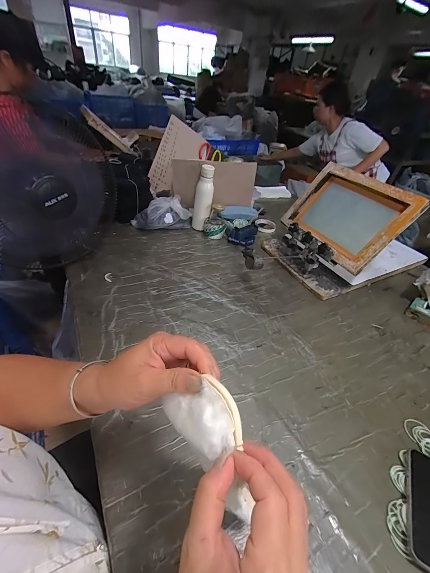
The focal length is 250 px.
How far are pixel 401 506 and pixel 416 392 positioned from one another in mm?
250

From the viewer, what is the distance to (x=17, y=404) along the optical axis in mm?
276

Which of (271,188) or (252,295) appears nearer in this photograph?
(252,295)

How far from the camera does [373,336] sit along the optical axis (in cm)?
67.0

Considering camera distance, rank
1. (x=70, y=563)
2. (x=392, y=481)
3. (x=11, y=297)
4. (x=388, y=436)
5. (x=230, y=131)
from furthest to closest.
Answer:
(x=230, y=131), (x=11, y=297), (x=388, y=436), (x=392, y=481), (x=70, y=563)

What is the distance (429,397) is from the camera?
54.2 cm

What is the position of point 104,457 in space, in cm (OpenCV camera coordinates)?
(-17.4, 27.0, 39.9)

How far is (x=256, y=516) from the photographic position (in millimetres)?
152

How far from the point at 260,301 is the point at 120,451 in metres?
0.490

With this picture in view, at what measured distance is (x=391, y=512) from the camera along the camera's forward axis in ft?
1.245

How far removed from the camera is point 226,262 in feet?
2.886

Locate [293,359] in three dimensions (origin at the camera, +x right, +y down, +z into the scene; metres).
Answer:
(0.183, 0.172, 0.589)

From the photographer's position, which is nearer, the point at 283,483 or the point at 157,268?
the point at 283,483

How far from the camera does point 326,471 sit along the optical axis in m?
0.419

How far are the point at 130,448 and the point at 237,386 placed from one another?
222 millimetres

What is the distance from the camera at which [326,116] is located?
160.0 centimetres

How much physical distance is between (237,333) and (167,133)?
89.6 cm

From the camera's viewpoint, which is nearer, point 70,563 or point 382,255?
point 70,563

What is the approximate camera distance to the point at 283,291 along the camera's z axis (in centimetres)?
78.9

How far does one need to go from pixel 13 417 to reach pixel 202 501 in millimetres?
232

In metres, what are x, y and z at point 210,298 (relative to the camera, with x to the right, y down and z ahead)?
(-0.012, 0.033, 0.722)

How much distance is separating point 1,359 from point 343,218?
37.73 inches

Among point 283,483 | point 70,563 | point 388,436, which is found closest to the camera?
point 283,483
